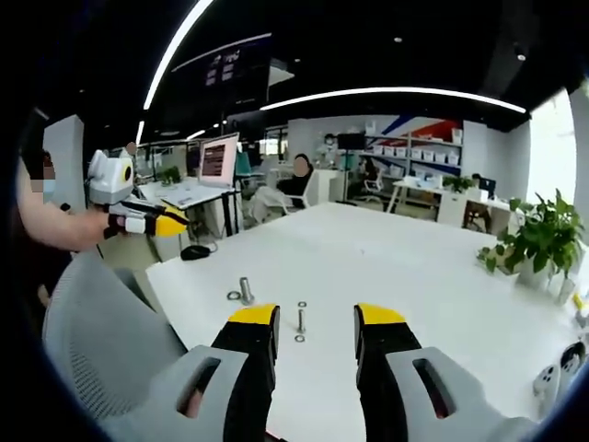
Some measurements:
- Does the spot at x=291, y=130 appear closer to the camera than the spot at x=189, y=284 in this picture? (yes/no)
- no
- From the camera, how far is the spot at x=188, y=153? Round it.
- 14 feet
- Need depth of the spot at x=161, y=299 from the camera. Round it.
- 1 foot
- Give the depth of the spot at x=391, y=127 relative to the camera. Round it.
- 15 feet
